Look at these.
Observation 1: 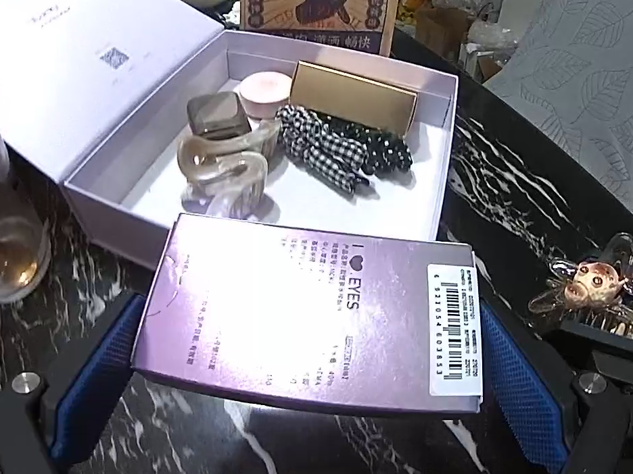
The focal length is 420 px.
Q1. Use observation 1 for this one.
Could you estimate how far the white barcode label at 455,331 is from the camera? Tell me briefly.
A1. 3.8 inches.

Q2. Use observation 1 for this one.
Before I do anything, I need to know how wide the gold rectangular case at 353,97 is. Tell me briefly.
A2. About 1.5 inches, judging by the image.

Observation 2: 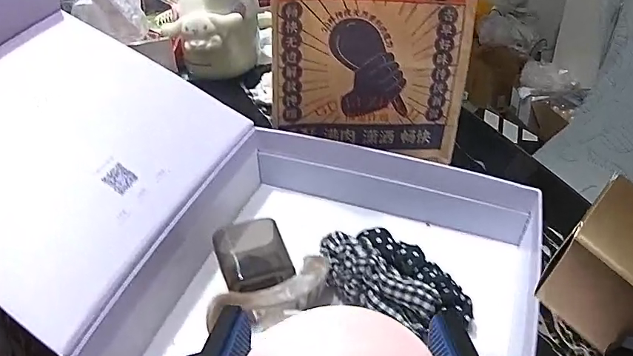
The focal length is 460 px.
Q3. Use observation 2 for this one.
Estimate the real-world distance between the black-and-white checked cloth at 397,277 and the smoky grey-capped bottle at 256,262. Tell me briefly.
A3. Somewhere around 3.4 inches.

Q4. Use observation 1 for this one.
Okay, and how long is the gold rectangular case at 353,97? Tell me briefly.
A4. Estimated 4.0 inches.

